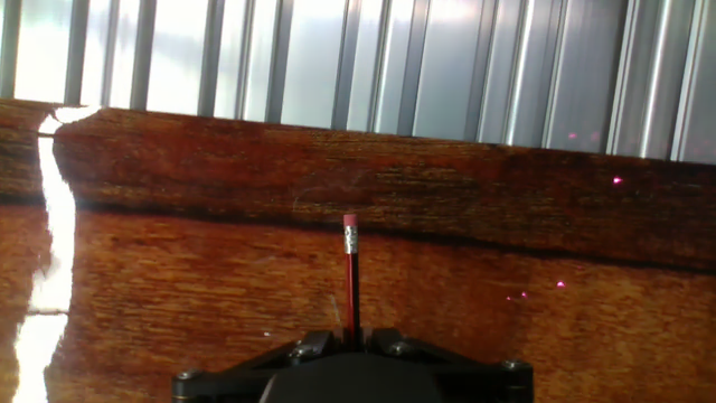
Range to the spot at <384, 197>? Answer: Around 302 mm.
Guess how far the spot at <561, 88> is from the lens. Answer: 300 mm, roughly.
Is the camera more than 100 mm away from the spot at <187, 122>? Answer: Yes.
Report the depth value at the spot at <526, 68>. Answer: About 300 mm from the camera.
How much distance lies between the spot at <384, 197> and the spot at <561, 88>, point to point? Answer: I'd say 123 mm.
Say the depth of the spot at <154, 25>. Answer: 299 mm.
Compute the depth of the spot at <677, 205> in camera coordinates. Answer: I'd estimate 301 mm.
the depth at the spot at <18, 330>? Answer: Its depth is about 307 mm.
